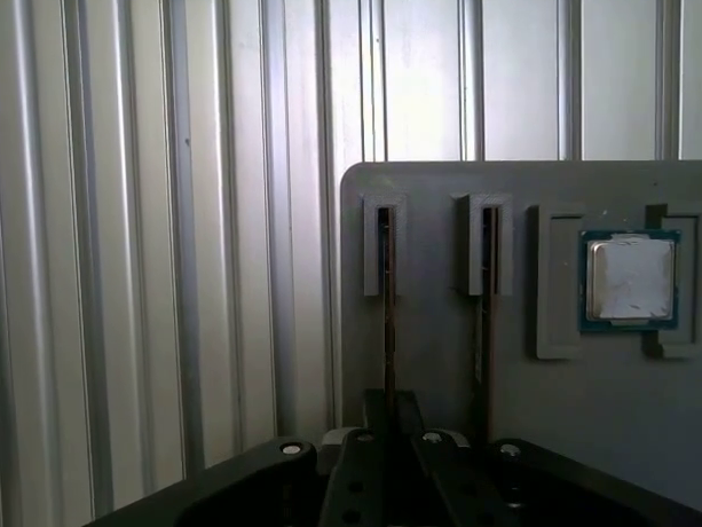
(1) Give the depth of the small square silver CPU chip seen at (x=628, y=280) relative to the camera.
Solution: 16.2 centimetres
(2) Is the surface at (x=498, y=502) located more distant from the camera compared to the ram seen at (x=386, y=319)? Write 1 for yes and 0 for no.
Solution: 0
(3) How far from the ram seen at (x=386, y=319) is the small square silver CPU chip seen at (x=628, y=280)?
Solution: 8.9 centimetres
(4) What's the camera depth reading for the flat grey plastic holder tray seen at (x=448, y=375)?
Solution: 17.7 centimetres
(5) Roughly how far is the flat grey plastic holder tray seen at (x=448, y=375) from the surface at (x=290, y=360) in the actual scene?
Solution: 6.4 centimetres
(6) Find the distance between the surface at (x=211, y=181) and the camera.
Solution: 18.4 centimetres
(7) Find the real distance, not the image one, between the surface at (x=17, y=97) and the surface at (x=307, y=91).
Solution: 11.9 centimetres
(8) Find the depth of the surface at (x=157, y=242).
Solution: 18.5 centimetres
